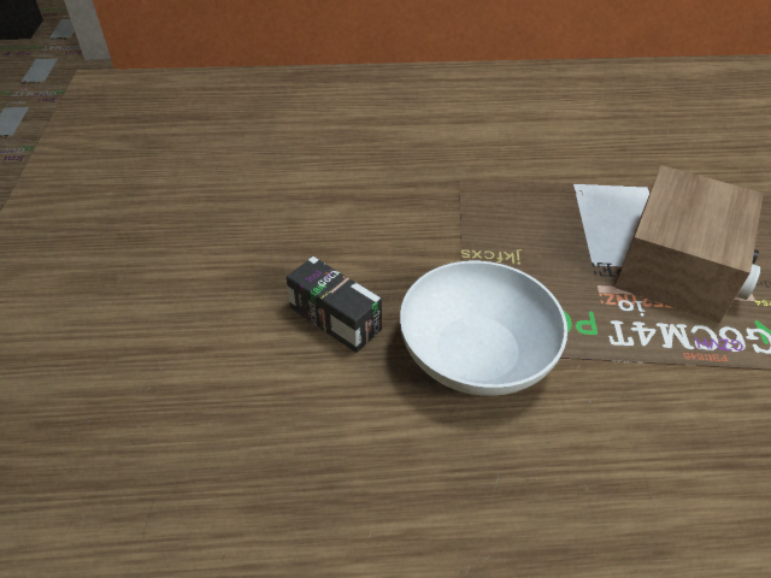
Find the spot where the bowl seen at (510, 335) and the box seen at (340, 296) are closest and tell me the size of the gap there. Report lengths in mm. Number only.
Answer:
15
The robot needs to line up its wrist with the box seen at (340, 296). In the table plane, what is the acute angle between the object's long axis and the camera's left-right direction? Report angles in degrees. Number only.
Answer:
40
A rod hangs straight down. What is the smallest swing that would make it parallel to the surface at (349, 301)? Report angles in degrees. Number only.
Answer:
90
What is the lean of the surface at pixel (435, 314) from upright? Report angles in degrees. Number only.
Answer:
56
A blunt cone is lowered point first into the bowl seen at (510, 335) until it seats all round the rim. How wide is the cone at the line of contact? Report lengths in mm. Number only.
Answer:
108
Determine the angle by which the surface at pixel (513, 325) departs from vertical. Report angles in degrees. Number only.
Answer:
62
